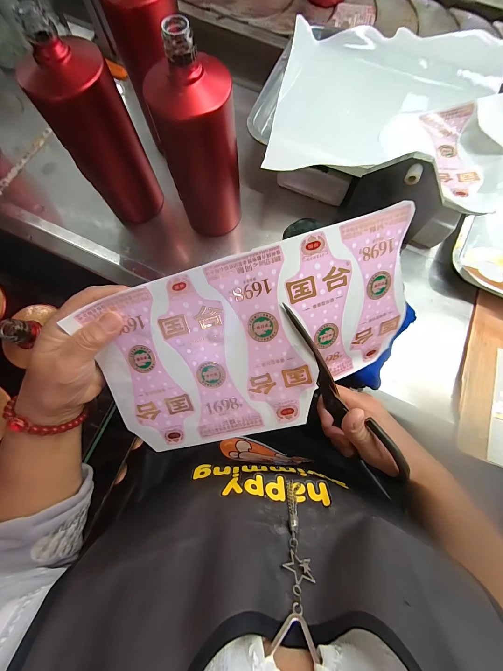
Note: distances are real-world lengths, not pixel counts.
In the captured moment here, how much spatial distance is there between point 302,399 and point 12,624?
235mm

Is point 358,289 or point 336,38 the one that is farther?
point 336,38

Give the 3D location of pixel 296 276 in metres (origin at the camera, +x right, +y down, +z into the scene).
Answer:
(0.036, -0.048, 0.216)

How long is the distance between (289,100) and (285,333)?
398 mm

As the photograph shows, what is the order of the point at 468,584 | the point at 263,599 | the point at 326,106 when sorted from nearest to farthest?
the point at 263,599 < the point at 468,584 < the point at 326,106

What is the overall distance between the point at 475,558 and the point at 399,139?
0.505 m

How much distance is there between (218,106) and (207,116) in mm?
14

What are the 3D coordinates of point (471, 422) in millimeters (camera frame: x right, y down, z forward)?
(274, 109, 332)

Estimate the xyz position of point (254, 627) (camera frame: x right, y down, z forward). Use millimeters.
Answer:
(2, 155, 141)

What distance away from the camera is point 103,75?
0.276 m

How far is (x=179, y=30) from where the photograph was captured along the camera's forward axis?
0.694 feet

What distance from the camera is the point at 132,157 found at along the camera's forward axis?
352 millimetres

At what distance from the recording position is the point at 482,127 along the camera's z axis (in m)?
0.367

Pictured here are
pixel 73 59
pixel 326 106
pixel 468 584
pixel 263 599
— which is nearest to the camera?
pixel 263 599

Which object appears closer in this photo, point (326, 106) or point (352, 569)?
point (352, 569)

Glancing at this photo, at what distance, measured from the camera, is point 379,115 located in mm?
410

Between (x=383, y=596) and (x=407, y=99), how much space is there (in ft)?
1.951

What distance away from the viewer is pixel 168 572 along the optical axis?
0.563 feet

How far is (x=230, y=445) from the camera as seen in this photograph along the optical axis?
35.1 centimetres

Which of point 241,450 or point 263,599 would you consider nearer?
point 263,599

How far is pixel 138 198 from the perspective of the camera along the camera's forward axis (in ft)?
1.277

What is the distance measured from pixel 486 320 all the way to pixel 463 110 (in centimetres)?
30.1

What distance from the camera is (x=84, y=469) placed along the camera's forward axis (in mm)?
311
